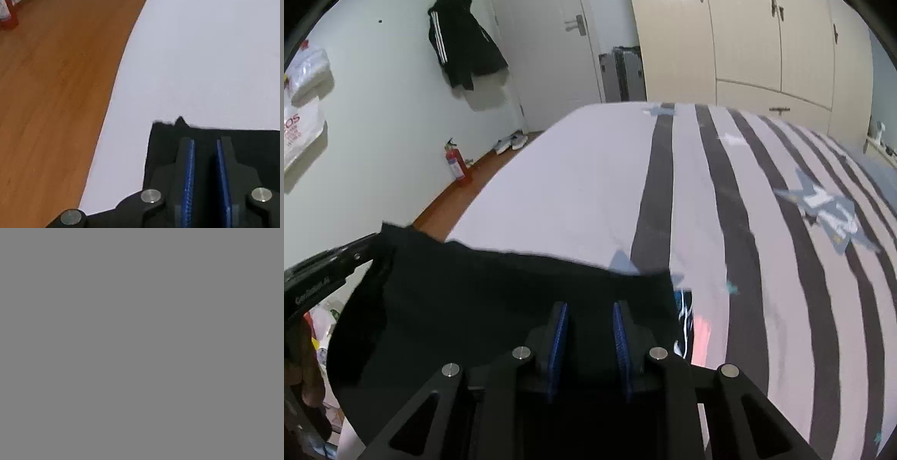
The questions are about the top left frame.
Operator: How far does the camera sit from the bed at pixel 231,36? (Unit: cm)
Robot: 33.1 cm
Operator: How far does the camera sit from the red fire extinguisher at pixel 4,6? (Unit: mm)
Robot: 1292 mm
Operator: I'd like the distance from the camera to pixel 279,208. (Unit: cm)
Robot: 6.7 cm
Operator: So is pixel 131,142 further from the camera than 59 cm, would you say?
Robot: nope
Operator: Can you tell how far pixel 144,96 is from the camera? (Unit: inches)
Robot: 11.4 in
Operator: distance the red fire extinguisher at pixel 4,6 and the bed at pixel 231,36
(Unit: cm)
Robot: 142.9 cm
